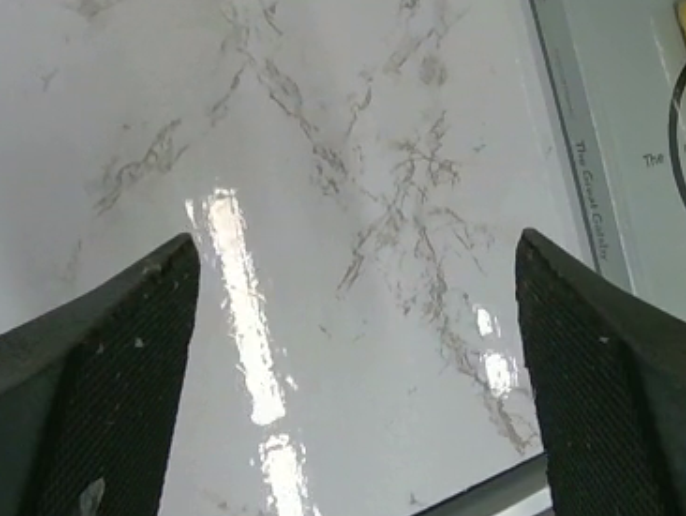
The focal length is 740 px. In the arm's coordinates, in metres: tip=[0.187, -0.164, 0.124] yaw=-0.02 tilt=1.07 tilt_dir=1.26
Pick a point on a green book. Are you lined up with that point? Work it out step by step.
Green book: at (660, 218)
Spot straight below the gripper: (202, 248)
Error right in the picture: about 0.201 m
Error up in the picture: about 0.011 m
Picture right, in the arm's axes = (cos(yaw), sin(yaw)) = (cos(-0.02), sin(-0.02)) = (1.000, -0.020)
Picture up, in the arm's axes = (-sin(yaw), cos(yaw)) = (0.020, 1.000)
Move = error right * picture right + error up * picture up = 0.201 * (1.000, -0.020) + 0.011 * (0.020, 1.000) = (0.201, 0.007) m
Target = tip + move = (0.187, -0.164) + (0.201, 0.007) = (0.388, -0.157) m
Length of the move = sqrt(0.201^2 + 0.007^2) = 0.201 m
Lined up (within 0.02 m)? 0.201 >= 0.02, so no
